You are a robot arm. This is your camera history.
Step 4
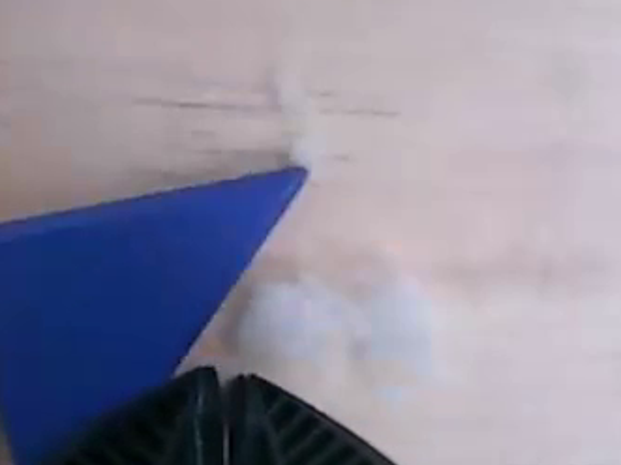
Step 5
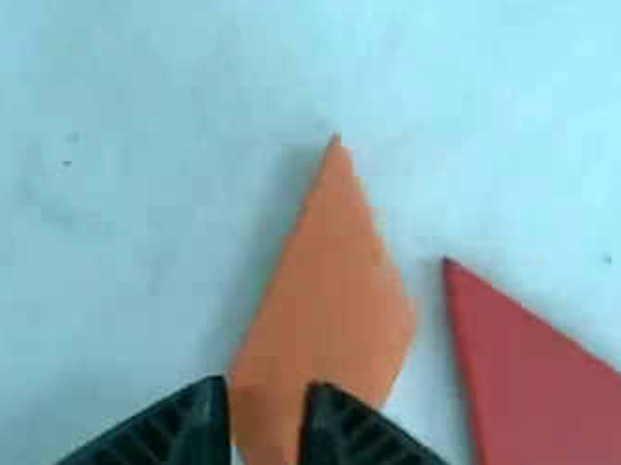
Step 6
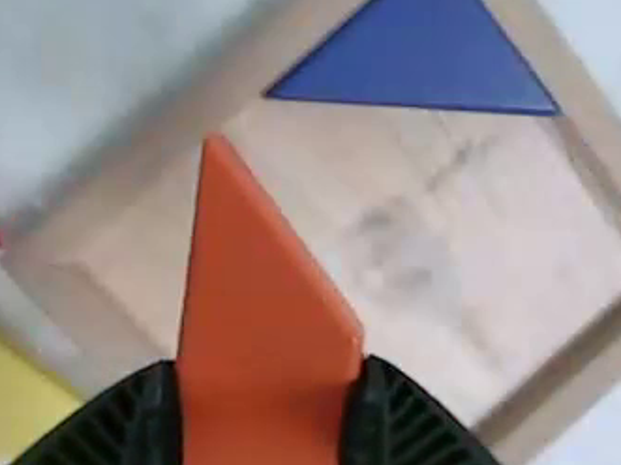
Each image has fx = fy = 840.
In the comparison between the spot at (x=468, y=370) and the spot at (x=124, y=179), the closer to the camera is the spot at (x=124, y=179).
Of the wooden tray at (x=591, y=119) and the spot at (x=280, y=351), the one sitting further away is the wooden tray at (x=591, y=119).
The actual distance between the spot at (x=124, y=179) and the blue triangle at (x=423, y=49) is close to 3in.
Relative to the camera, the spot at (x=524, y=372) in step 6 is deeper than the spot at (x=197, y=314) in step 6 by 4in.
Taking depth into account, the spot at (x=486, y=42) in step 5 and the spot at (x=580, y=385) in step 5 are 2in apart.
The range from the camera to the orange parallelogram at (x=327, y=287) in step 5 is 6in.
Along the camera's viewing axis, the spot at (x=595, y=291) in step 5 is 6in out.
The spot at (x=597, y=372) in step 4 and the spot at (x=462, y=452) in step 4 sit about 1in from each other.
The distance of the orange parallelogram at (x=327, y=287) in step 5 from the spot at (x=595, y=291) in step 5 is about 2in.
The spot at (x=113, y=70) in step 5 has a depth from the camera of 6in.
